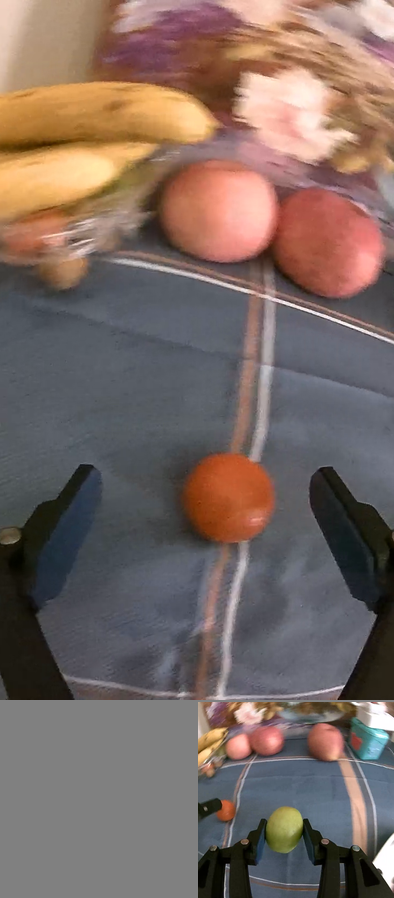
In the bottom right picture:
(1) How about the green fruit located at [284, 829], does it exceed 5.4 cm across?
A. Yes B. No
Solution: B
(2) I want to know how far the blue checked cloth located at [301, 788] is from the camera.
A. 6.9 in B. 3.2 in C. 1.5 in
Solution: A
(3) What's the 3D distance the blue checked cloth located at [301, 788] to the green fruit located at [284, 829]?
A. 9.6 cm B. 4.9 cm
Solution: A
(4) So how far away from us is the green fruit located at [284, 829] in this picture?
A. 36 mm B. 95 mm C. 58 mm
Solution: B
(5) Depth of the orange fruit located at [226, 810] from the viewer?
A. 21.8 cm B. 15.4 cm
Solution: B
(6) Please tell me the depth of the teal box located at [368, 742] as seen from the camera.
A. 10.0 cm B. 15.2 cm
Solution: B
